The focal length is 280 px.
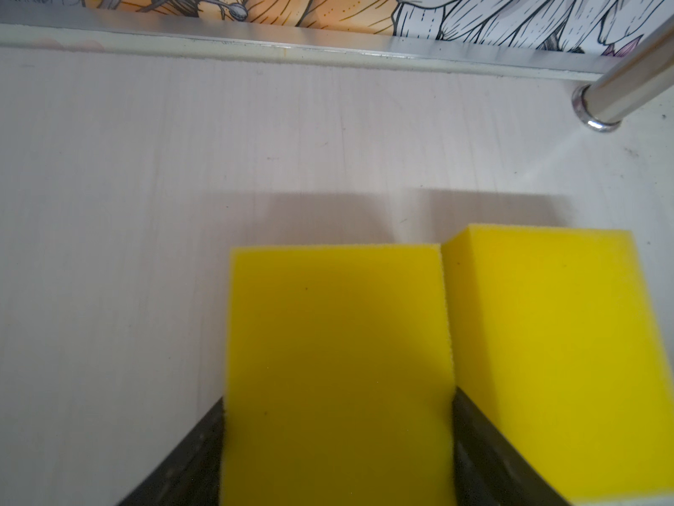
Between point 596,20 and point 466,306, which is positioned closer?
point 466,306

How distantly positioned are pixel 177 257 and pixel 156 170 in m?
0.040

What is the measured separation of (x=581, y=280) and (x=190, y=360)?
0.152 meters

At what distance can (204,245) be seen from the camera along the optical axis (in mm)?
122

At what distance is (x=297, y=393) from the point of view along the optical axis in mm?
79

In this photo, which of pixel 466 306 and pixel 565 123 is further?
pixel 565 123

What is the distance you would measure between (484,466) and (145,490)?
0.078m

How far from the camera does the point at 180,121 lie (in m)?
0.135

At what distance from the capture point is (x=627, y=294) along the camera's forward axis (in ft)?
0.349

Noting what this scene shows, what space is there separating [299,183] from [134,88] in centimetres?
9.0

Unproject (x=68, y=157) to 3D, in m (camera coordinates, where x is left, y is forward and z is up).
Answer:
(0.116, 0.125, 0.039)

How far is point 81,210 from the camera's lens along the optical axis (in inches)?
4.74

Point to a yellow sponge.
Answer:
(335,315)

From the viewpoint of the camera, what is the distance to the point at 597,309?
10.4 cm

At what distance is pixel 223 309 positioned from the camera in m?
0.116

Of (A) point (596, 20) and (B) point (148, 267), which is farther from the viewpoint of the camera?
(A) point (596, 20)

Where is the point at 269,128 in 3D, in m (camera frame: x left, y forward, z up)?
(0.033, 0.138, 0.057)

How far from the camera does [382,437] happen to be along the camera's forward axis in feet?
0.258
